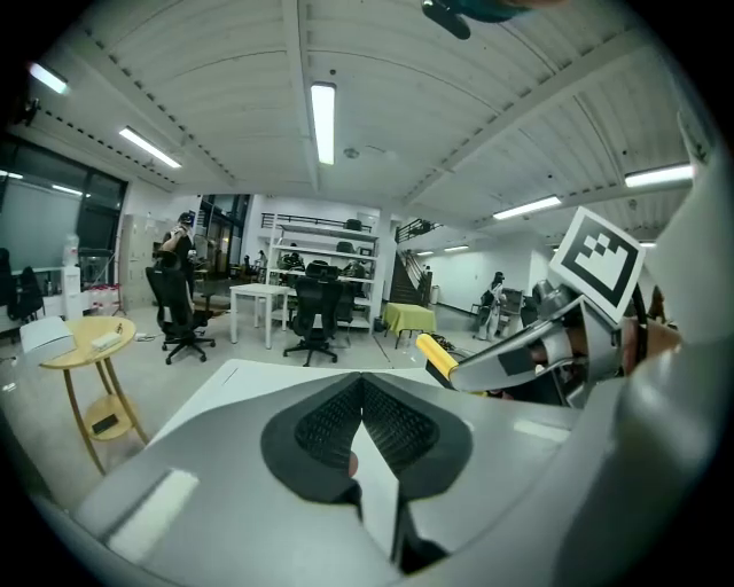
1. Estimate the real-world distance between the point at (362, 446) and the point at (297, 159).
Best guess: 3.52 metres.
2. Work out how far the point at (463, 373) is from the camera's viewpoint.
Approximately 0.13 metres.
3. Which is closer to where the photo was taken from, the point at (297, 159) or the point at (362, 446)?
Should be the point at (362, 446).
